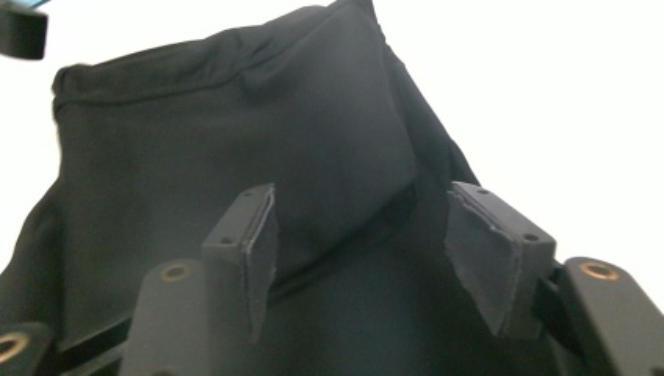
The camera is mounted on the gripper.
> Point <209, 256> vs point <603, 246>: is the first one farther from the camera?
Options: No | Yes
No
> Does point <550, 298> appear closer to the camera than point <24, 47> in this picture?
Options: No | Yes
Yes
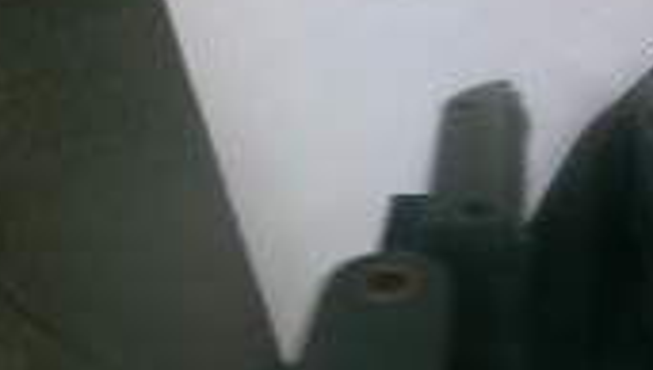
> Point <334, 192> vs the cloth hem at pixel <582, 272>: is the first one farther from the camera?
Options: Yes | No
Yes
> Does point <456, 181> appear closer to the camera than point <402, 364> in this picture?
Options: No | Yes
No
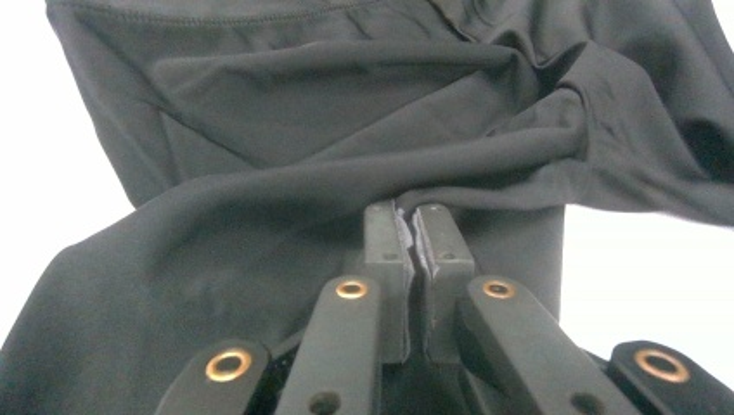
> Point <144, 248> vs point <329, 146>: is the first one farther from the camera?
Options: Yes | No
No
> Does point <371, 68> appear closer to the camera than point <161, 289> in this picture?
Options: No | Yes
No
